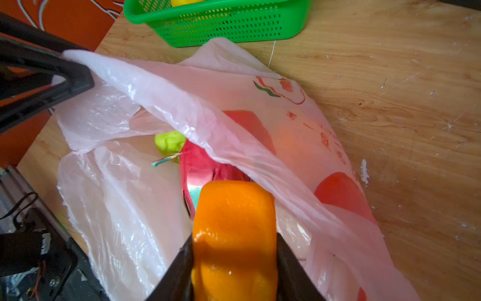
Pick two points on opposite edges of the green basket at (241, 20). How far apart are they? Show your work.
Actual span ≈ 29.9 cm
Edges: (135, 23), (305, 23)
Apparent span = 305 - 135 = 170 px
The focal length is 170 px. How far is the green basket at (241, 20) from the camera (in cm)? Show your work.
Distance from the camera = focal length · actual span / apparent span = 170 · 29.9 / 170 = 29.9 cm
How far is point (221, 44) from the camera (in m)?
0.220
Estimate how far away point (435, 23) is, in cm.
23.7
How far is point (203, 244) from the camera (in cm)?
8.1
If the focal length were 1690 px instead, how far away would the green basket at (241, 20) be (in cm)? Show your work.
Distance from the camera = focal length · actual span / apparent span = 1690 · 29.9 / 170 = 297.2 cm
